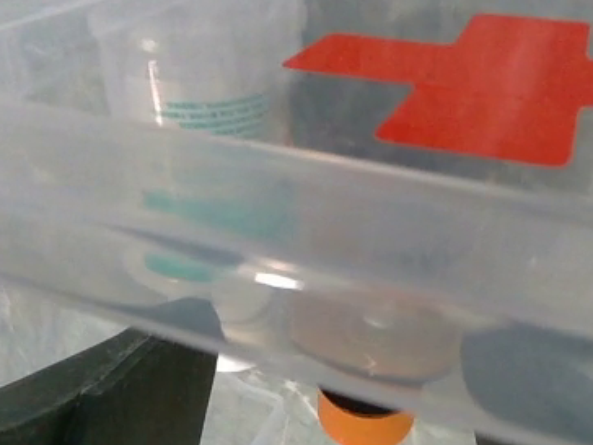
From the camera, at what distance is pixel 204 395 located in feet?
0.47

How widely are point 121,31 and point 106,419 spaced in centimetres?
7.6

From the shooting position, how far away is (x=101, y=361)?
0.10 metres

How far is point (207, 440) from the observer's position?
0.28m

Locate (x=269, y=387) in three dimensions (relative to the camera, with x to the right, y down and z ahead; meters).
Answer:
(-0.010, 0.061, 0.240)

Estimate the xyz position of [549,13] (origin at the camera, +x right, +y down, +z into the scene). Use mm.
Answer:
(49, -40, 118)

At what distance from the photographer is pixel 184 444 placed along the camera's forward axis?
0.13 meters

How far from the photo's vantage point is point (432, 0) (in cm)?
12.8

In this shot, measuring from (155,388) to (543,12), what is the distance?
9.9cm

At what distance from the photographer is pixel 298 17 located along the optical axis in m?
0.13

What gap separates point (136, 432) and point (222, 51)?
72 millimetres

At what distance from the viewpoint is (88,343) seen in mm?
282

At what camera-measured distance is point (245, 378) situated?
0.24 meters

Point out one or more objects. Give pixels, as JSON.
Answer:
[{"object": "red cross", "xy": [517, 87]}, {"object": "clear vial", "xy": [196, 61]}, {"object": "orange cap", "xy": [367, 421]}]
